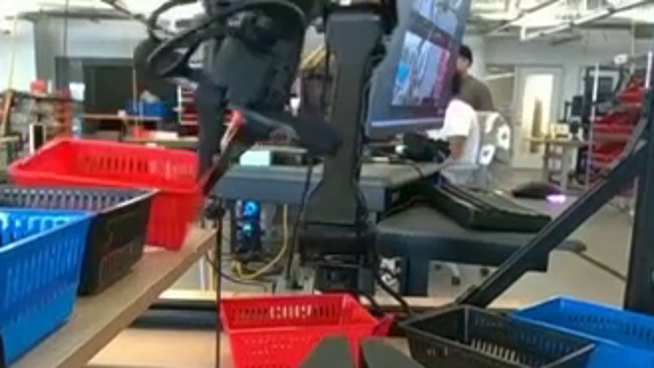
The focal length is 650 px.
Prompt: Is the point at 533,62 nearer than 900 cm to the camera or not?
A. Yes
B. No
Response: A

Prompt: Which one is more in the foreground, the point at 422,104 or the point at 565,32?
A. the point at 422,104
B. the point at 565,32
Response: A

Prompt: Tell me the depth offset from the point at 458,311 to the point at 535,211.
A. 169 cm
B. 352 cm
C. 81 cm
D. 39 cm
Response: D

